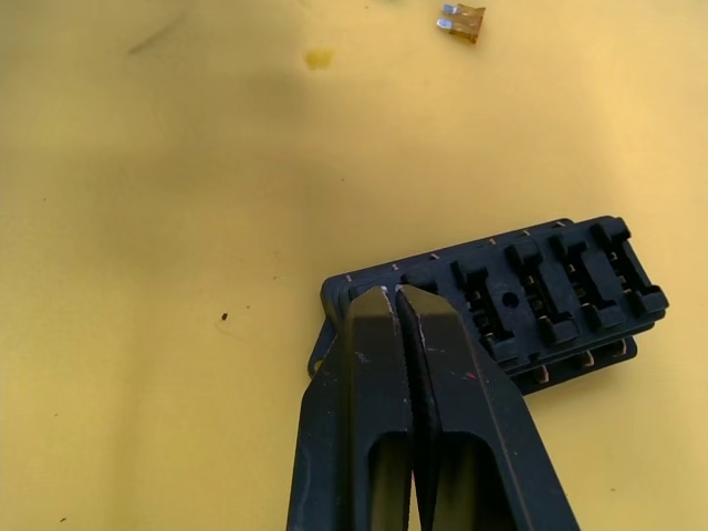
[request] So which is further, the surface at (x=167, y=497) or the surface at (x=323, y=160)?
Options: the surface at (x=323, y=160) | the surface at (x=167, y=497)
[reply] the surface at (x=323, y=160)
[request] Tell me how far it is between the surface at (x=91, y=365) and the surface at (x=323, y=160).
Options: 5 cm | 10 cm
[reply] 10 cm
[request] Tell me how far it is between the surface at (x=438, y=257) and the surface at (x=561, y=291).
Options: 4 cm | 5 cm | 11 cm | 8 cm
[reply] 4 cm
